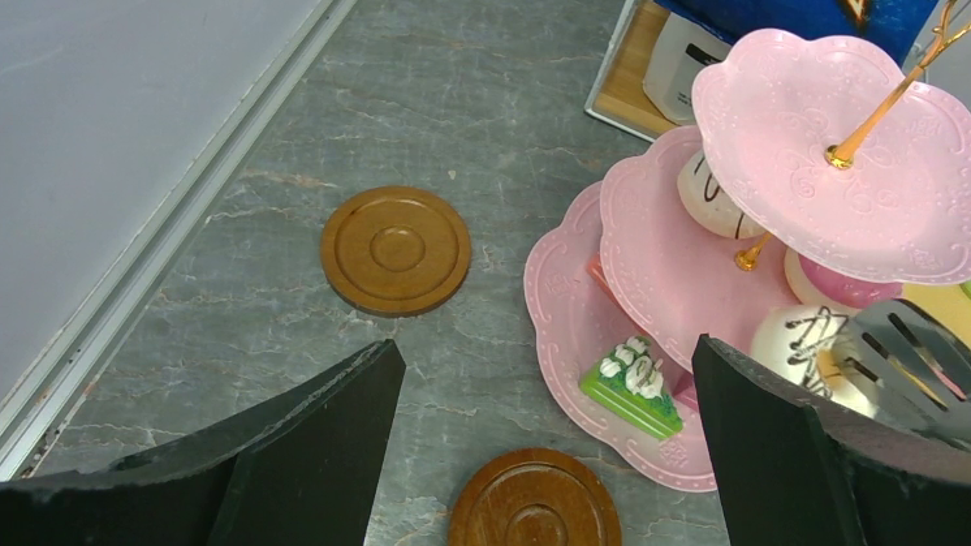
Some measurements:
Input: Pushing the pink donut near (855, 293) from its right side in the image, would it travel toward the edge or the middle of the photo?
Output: the middle
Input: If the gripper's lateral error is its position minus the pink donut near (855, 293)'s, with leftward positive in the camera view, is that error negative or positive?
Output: positive
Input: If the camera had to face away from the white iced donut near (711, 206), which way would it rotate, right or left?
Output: left
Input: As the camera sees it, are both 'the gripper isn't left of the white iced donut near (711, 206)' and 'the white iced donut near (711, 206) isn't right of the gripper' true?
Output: no
